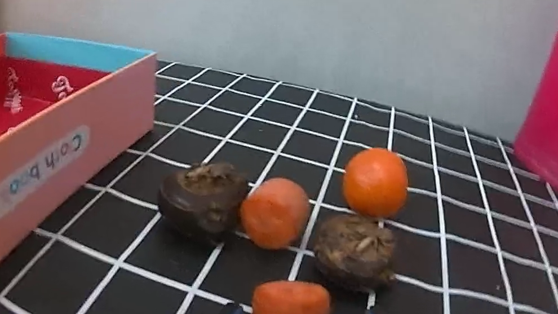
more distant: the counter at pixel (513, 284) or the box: counter
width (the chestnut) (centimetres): 4
